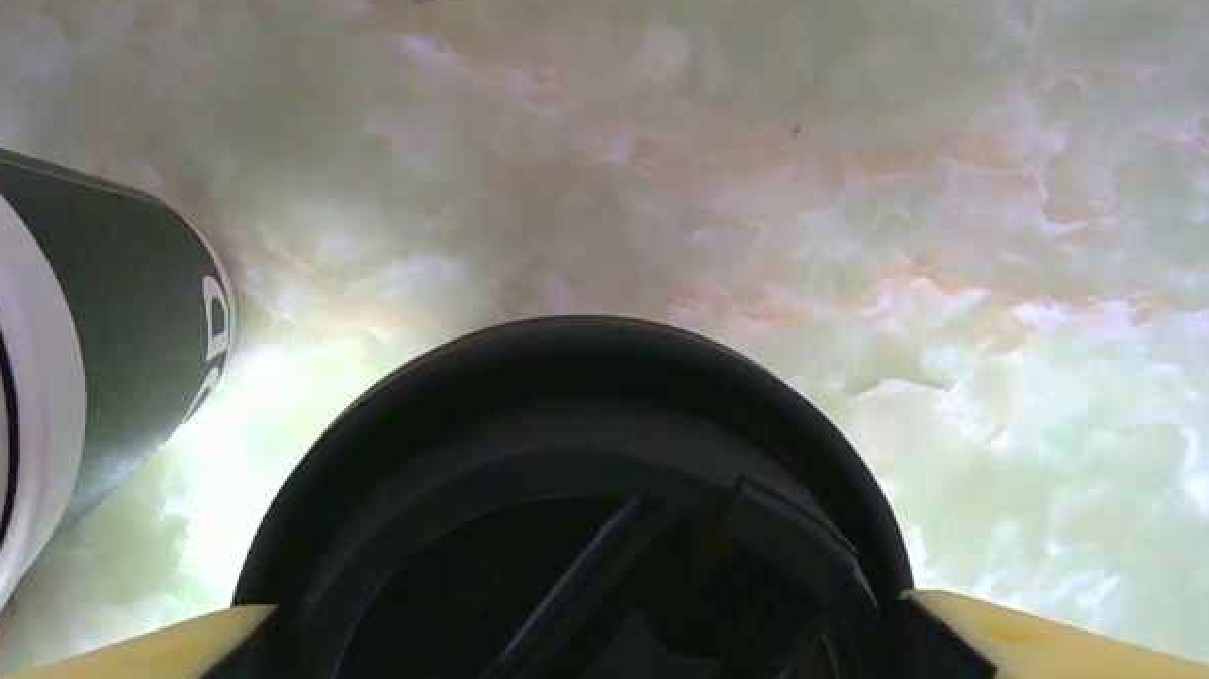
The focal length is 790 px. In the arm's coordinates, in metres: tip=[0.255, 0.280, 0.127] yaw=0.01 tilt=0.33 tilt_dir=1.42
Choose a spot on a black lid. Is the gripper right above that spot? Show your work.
Black lid: at (591, 611)
Where the gripper would land: (590, 637)
Error right in the picture ≈ 0.000 m
Error up in the picture ≈ 0.005 m
Picture right, in the arm's axes = (cos(yaw), sin(yaw)) = (cos(0.01), sin(0.01)) = (1.000, 0.010)
Picture up, in the arm's axes = (-sin(yaw), cos(yaw)) = (-0.010, 1.000)
Move = error right × picture right + error up × picture up = 0.000 × (1.000, 0.010) + 0.005 × (-0.010, 1.000) = (0.000, 0.005) m
Target = tip + move = (0.255, 0.280) + (0.000, 0.005) = (0.255, 0.285) m
Length of the move = √(0.000² + 0.005²) = 0.005 m
Lined up (within 0.02 m)? 0.005 < 0.02, so yes
